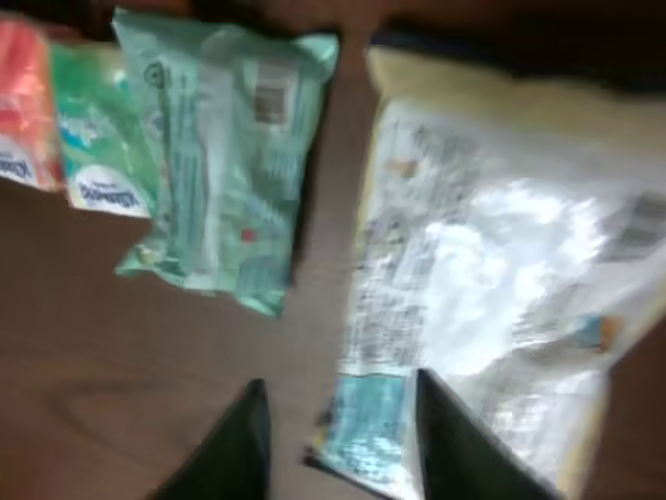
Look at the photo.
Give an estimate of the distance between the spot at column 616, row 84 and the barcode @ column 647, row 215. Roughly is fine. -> 5 centimeters
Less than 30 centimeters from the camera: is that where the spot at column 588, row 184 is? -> Yes
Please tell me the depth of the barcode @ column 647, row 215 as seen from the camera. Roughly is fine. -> 14 centimeters
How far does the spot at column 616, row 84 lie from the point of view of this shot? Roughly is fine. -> 16 centimeters
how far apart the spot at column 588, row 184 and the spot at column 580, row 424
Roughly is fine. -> 11 centimeters
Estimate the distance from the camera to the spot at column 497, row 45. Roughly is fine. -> 17 centimeters
